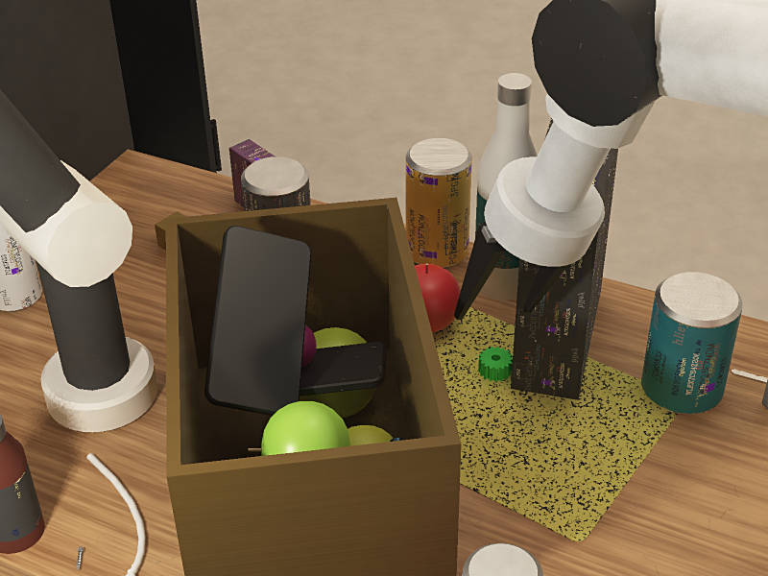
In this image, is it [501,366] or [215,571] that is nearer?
[215,571]

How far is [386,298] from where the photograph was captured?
1.130 metres

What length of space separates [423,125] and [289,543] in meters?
2.391

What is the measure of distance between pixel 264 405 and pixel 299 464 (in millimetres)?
128

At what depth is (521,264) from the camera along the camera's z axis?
3.400 feet

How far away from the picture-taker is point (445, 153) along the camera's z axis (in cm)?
121.8

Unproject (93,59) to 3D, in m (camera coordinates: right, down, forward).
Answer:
(-0.320, -0.252, 1.354)

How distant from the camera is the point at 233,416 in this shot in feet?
3.615

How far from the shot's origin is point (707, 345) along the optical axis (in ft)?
3.420

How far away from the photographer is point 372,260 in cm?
110.0

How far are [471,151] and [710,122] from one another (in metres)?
0.636

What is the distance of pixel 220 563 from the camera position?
0.883 m

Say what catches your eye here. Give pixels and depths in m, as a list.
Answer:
- phone (258, 322): 0.978 m

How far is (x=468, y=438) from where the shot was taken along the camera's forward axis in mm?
1080

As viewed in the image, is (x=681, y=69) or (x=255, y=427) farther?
(x=255, y=427)

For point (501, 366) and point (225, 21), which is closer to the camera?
point (501, 366)

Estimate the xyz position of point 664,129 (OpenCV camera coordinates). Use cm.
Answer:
(72.1, -40.8, 315.6)

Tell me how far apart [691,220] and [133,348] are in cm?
196.8
